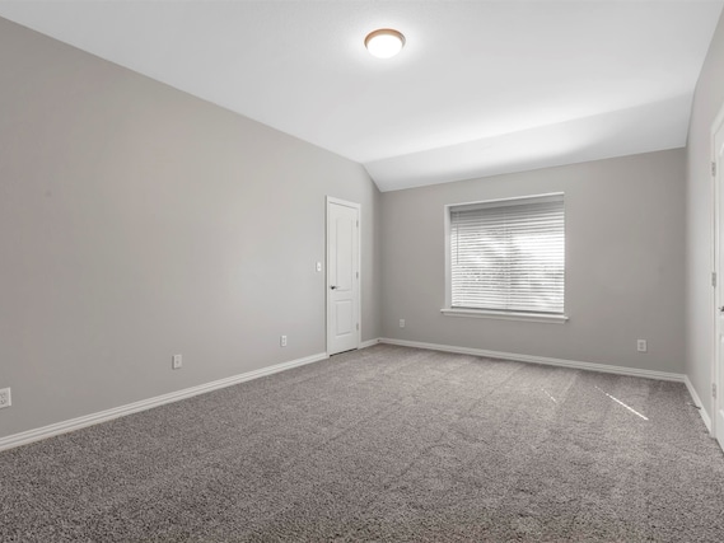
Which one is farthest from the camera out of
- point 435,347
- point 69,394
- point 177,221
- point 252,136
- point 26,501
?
point 435,347

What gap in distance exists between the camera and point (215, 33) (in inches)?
109

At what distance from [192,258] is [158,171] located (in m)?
0.83

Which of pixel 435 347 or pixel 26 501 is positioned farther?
pixel 435 347

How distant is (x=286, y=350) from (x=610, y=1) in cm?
418

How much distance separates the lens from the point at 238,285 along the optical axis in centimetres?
414

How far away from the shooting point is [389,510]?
190 cm

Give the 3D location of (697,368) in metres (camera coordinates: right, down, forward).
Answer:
(2.87, 0.83, 3.41)

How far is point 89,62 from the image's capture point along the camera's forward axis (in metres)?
3.00

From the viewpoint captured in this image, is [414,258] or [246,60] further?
[414,258]

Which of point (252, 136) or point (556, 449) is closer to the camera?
point (556, 449)

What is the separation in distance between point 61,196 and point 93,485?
1980 mm

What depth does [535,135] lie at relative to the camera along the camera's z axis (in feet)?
14.8

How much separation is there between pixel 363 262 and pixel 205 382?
2.89 meters

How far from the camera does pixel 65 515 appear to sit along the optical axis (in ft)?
6.13

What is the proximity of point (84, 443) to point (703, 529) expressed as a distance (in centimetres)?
351

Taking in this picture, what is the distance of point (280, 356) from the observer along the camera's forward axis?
15.1 feet

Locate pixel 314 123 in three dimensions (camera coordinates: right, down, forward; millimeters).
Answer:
(-526, -1644, 4402)

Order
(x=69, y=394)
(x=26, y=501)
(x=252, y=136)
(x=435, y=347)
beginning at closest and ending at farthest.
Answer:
1. (x=26, y=501)
2. (x=69, y=394)
3. (x=252, y=136)
4. (x=435, y=347)

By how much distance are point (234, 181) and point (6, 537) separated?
10.5ft

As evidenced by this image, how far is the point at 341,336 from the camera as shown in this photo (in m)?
5.48

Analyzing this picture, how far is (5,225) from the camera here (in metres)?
2.58

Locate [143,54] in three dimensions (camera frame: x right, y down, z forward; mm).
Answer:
(-1685, -1675, 3031)
